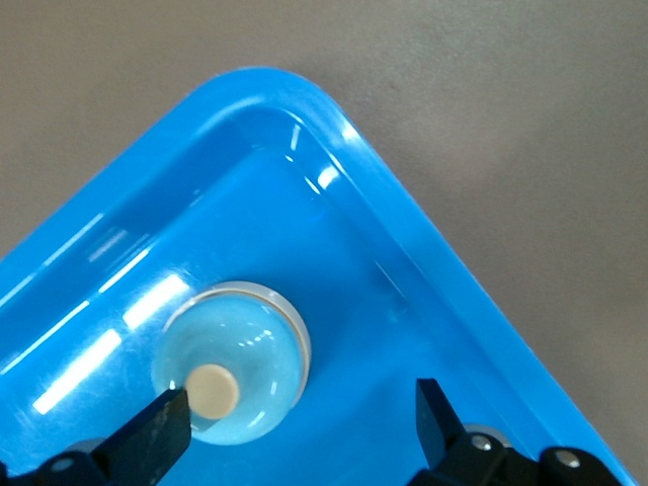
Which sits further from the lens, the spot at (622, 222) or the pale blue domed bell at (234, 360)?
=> the spot at (622, 222)
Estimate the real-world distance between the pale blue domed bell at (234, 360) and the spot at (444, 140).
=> 4.9 in
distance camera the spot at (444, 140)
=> 6.7 in
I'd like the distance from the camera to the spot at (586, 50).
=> 6.5 in
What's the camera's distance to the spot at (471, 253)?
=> 6.9 in
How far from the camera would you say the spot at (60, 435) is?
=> 7.3 in
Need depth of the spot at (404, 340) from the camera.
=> 7.0 in
